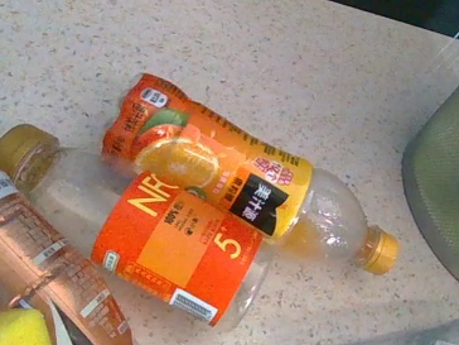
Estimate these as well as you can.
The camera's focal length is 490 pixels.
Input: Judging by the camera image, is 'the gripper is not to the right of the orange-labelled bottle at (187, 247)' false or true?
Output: false
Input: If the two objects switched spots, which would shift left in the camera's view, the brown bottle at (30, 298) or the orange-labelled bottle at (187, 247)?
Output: the orange-labelled bottle
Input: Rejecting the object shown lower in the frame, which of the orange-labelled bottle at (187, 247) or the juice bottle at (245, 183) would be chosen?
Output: the juice bottle
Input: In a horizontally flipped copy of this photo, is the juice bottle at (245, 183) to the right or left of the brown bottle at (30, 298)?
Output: left
